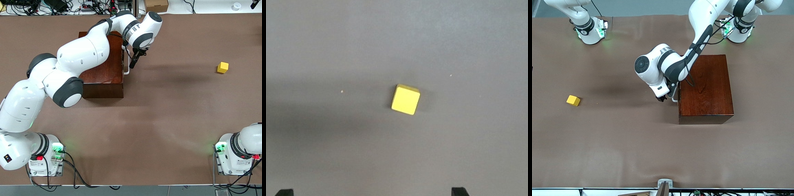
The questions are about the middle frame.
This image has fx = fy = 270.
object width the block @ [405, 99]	54mm
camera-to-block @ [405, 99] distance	554mm
